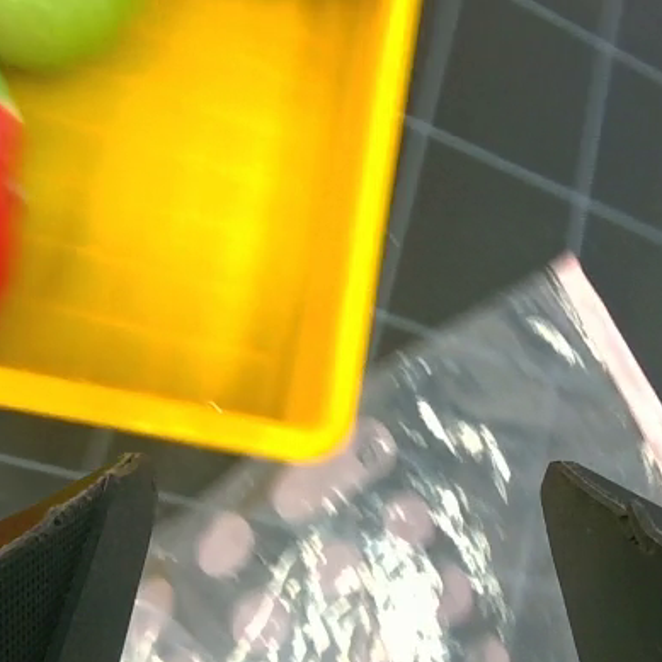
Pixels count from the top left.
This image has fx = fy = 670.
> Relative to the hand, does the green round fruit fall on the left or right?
left
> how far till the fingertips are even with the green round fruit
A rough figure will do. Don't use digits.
seventeen centimetres
